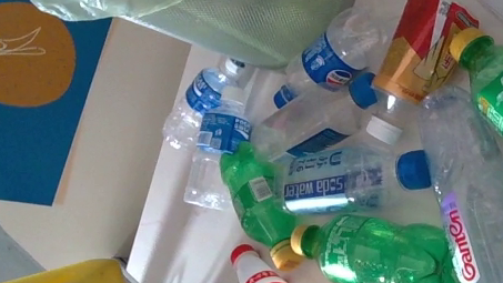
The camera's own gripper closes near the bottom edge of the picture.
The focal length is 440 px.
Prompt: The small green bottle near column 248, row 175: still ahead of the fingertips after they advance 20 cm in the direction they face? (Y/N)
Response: Y

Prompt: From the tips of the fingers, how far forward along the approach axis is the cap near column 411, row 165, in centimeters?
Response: It's 23.2 cm.

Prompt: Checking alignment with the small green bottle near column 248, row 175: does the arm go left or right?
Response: That's left.

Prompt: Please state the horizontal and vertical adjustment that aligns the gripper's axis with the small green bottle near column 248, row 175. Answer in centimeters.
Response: It's 7.8 cm to the left and 19.4 cm down.

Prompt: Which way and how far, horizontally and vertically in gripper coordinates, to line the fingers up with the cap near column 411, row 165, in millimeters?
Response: The alignment correction needed for the cap near column 411, row 165 in the tool frame is 75 mm to the right and 114 mm down.

